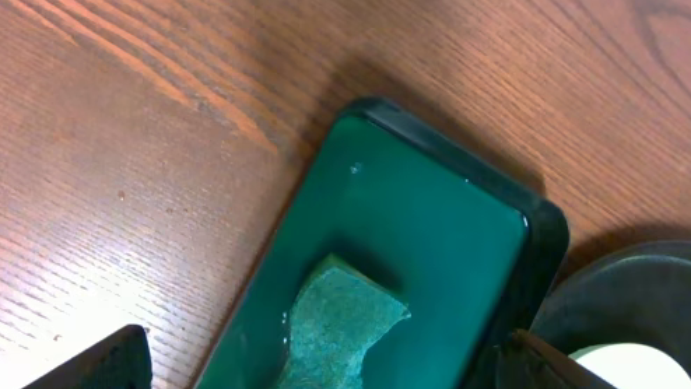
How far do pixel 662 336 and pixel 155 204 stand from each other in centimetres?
42.0

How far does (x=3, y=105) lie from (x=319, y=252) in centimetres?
21.0

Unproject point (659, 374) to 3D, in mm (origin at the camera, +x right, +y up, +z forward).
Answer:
(266, -153, 395)

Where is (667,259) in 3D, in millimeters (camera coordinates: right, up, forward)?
(268, -54, 387)

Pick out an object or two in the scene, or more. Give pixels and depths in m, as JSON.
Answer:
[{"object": "sponge", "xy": [329, 350], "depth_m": 0.286}]

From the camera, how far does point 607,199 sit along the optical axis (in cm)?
37.7

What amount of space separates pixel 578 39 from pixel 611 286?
199mm

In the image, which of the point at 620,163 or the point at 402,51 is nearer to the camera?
the point at 402,51

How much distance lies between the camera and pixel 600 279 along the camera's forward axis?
37.1 centimetres

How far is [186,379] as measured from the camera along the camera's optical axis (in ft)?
0.951

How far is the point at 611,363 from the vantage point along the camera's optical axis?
379mm

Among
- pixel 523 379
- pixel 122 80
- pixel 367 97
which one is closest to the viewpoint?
pixel 523 379

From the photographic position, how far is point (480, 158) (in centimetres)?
32.2

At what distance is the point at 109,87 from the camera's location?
26.8 centimetres

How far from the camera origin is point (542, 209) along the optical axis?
1.087ft

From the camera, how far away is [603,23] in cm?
36.8

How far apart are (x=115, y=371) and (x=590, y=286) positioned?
0.377 metres

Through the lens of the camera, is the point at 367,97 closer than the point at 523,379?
No
